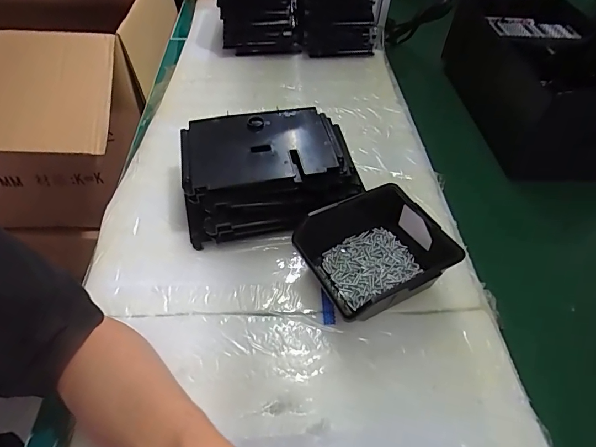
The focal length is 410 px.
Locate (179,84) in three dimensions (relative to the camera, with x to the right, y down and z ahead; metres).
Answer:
(-0.206, -0.242, 0.715)

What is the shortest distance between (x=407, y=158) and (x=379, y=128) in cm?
8.0

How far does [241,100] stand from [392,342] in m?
0.480

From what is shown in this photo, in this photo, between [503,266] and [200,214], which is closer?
[200,214]

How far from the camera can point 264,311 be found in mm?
421

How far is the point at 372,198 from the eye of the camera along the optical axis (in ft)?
1.485

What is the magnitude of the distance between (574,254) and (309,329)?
0.488m

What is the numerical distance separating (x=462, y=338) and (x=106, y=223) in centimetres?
42.2

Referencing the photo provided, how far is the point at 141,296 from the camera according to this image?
43.2 cm

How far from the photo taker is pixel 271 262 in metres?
0.461

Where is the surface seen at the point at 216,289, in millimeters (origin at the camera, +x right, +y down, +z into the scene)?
(-87, 70, 436)

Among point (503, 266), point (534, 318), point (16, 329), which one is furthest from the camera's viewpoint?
point (503, 266)

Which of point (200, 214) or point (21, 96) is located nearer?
point (200, 214)

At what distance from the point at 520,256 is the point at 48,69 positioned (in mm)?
790

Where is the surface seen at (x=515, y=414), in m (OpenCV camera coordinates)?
(0.190, 0.167, 0.359)

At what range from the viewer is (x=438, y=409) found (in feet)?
1.186

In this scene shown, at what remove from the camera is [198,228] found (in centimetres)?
46.8

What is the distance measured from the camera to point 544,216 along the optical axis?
660 millimetres

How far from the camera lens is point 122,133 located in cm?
72.6

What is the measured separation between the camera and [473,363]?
38.6 centimetres

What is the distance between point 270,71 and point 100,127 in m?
0.324

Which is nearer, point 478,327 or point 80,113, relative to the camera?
point 478,327

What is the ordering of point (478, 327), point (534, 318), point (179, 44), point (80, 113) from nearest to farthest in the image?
1. point (478, 327)
2. point (534, 318)
3. point (80, 113)
4. point (179, 44)
